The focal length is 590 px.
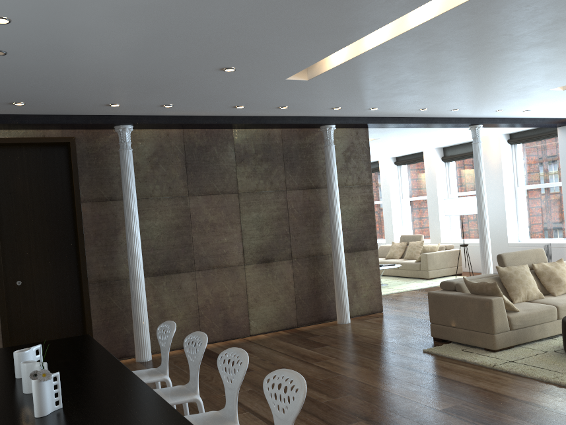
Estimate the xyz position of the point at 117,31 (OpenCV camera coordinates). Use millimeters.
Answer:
(-1145, -1254, 4100)

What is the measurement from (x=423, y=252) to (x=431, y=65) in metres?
7.41

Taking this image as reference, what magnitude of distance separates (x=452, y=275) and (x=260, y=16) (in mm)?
10228

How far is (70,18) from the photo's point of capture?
3.79m

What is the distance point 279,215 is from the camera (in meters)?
8.43

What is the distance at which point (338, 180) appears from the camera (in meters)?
8.92

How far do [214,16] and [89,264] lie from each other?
4245mm

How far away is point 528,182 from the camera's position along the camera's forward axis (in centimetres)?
1229

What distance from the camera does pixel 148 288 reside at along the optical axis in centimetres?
752

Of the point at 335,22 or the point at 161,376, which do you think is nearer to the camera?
the point at 335,22

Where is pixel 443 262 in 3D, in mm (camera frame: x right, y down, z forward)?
(3505, 1083, 12740)

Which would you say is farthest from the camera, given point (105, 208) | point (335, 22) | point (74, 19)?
point (105, 208)

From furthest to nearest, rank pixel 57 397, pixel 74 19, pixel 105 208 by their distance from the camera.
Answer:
pixel 105 208 > pixel 74 19 > pixel 57 397

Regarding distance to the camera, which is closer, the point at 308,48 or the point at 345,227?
the point at 308,48

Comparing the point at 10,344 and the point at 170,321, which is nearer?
the point at 170,321

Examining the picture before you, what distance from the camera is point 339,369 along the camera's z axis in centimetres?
604

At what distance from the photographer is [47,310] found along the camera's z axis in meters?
7.19

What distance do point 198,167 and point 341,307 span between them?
2.87m

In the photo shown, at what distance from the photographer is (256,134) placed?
328 inches

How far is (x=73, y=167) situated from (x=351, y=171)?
160 inches

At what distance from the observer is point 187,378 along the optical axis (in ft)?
20.3

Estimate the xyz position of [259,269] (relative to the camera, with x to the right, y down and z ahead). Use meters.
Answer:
(-0.33, 0.80, 8.24)

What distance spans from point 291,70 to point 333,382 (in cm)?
300
